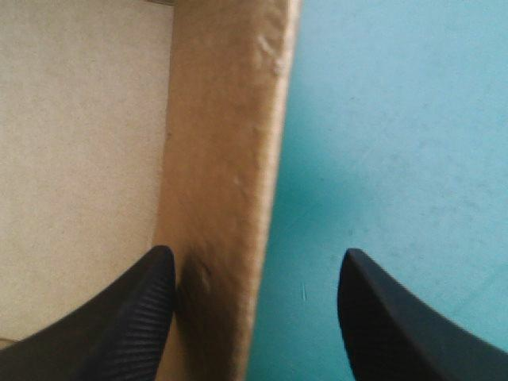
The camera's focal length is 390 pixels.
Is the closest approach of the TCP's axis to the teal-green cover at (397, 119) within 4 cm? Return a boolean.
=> false
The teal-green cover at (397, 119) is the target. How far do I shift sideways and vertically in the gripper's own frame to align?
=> It's 6.2 cm to the right and 3.3 cm up.
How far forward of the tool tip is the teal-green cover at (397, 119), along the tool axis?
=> Something like 6.9 cm.
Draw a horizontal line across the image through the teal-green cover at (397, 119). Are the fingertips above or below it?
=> In the image, the fingertips are below the teal-green cover at (397, 119).
